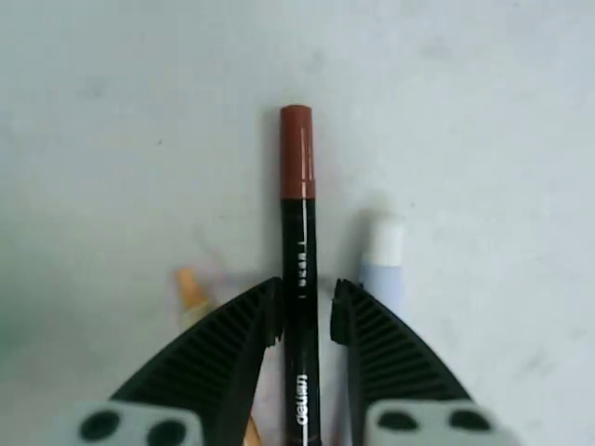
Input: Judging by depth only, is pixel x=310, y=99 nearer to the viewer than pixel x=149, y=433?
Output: No
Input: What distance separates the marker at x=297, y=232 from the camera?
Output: About 0.140 m
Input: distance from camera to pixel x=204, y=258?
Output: About 0.145 m
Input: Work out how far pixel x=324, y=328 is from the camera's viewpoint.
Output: About 0.153 m
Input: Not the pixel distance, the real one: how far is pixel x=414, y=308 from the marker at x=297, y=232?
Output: About 0.052 m
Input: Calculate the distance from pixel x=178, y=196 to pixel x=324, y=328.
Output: About 0.070 m
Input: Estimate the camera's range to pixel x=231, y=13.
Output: About 0.135 m
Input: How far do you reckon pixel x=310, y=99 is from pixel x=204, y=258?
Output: About 0.065 m
